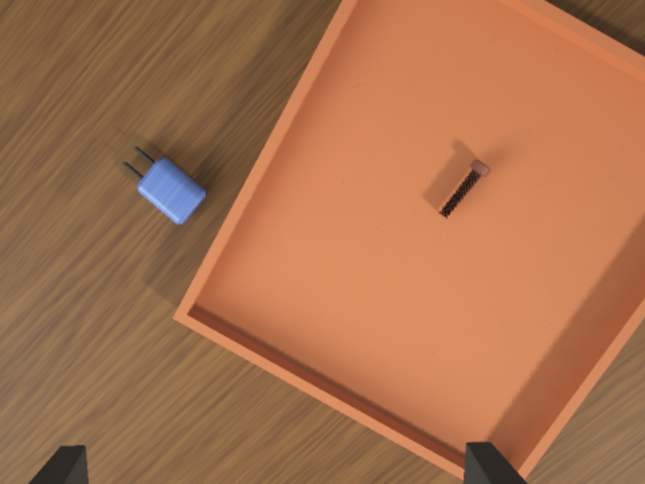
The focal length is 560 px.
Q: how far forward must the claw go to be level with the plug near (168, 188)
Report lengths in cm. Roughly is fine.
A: ~24 centimetres
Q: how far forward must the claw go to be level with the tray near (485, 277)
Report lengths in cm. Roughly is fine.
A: ~23 centimetres
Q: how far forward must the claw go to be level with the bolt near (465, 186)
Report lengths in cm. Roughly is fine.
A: ~23 centimetres
